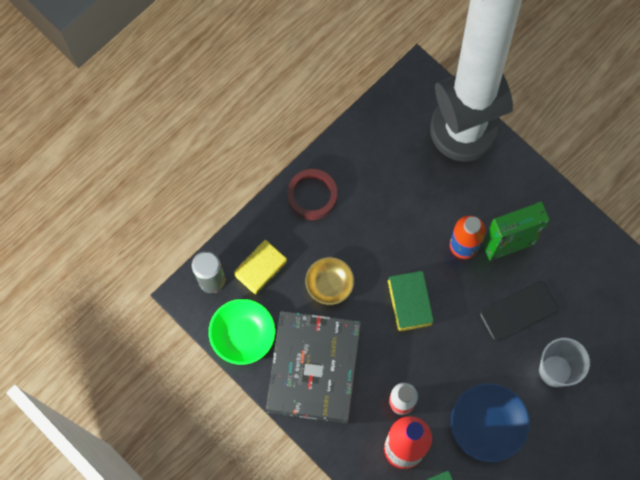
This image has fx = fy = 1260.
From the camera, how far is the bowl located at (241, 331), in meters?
2.48

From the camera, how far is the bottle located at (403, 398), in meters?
2.33

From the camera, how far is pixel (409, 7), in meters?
3.64

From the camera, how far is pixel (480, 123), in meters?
2.40

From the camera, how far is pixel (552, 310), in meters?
2.48

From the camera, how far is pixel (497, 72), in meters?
2.24

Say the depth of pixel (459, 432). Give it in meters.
2.41

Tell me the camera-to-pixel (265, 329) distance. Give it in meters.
2.47

